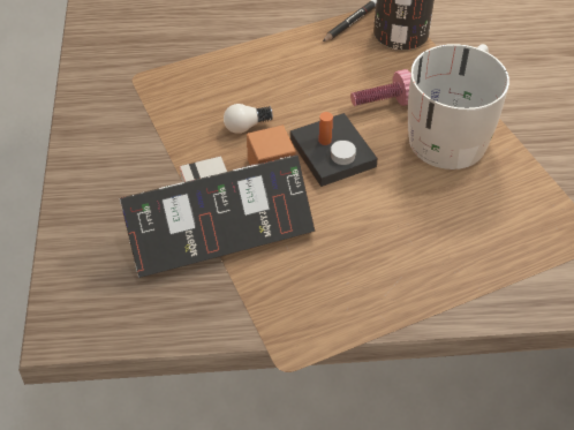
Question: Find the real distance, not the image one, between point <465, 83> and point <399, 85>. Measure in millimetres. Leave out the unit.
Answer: 71

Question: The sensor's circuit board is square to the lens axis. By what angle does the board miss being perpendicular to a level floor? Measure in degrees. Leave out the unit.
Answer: 50

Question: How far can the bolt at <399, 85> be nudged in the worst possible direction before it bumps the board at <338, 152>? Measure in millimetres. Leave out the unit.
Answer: 15

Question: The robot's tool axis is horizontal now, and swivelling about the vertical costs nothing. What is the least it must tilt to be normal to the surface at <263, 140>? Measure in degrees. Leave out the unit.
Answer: 90

